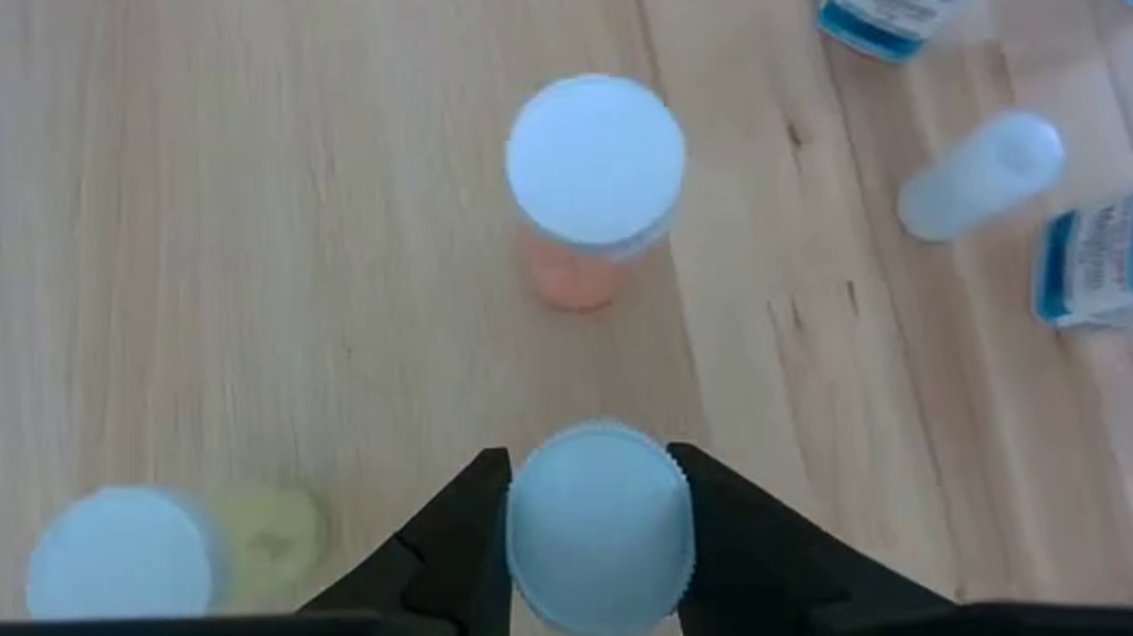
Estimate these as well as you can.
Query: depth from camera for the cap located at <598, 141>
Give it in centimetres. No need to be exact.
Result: About 10 centimetres
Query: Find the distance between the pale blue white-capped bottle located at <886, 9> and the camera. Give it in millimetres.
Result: About 288 millimetres
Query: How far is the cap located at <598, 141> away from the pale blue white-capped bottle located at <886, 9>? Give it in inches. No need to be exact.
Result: About 10 inches
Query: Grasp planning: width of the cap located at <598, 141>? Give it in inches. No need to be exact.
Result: About 1 inch
